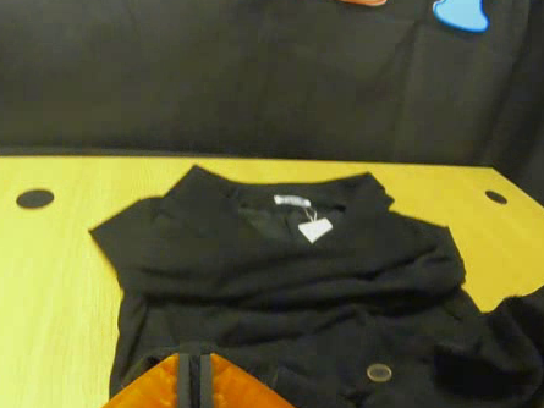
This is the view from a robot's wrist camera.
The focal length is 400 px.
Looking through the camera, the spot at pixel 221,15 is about 57.8 cm away.
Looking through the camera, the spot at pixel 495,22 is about 70.2 cm away.
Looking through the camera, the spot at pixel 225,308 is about 31.2 cm away.
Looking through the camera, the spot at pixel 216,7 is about 56.8 cm away.
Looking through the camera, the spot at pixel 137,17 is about 53.7 cm away.
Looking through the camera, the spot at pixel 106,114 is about 60.6 cm away.
